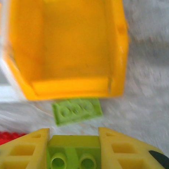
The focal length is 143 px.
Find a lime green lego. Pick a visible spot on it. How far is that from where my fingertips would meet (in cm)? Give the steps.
Where the fingertips would meet: pixel (73, 135), depth ≈ 9.3 cm
Lime green lego: pixel (72, 149), depth ≈ 7.2 cm
Forward = object depth - fingertip depth = 7.2 - 9.3 = -2.1 cm
Right of the fingertips ≈ 0.0 cm
Down from the fingertips ≈ -0.1 cm
Straight-line distance = √(forward² + right² + down²) = √((-2.1)² + 0.0² + (-0.1)²) = 2.1 cm
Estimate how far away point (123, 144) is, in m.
0.07
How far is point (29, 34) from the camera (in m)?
0.18
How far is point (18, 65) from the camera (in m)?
0.15
